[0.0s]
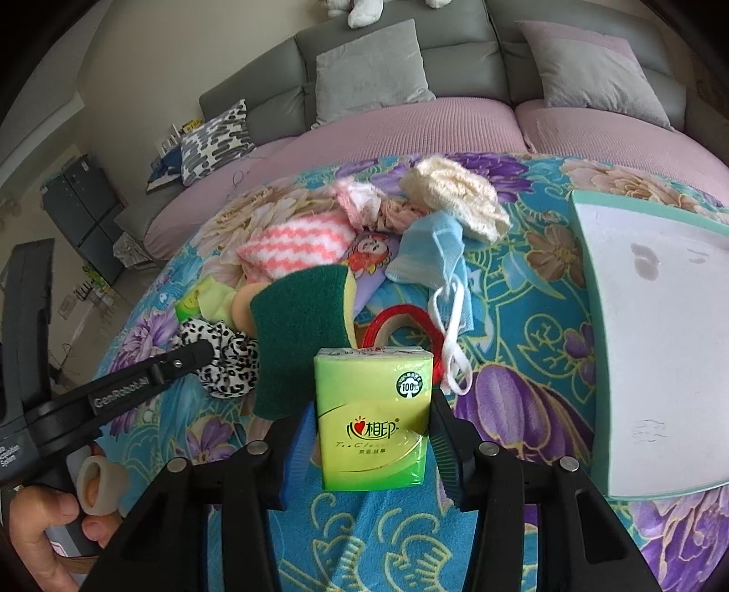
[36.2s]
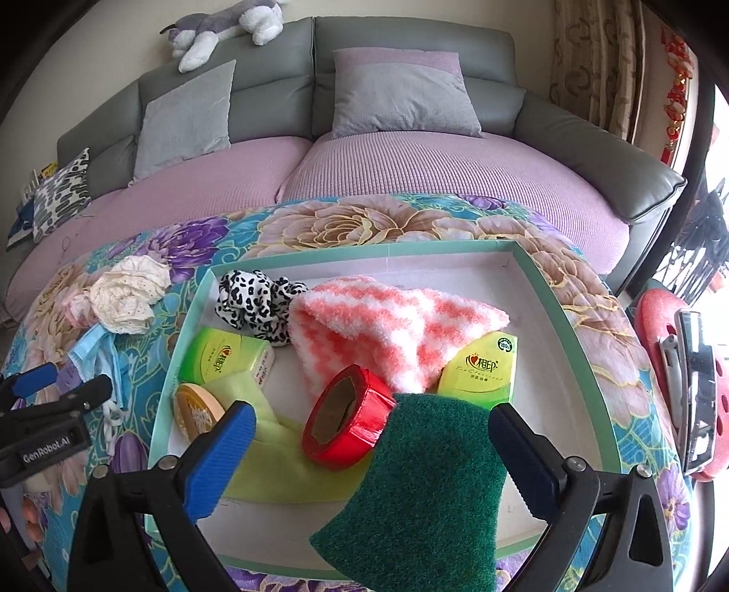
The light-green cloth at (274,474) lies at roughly 0.13 meters from the camera.
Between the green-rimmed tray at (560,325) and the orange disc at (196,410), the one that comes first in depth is the orange disc.
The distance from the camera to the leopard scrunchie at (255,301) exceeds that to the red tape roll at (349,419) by 0.08 meters.
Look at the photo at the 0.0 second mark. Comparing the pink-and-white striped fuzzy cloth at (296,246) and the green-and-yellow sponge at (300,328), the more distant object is the pink-and-white striped fuzzy cloth.
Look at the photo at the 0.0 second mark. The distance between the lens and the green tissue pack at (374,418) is 0.11 meters.
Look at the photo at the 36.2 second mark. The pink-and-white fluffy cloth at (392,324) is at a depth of 0.15 meters.
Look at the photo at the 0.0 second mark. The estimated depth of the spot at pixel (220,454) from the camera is 0.17 meters.
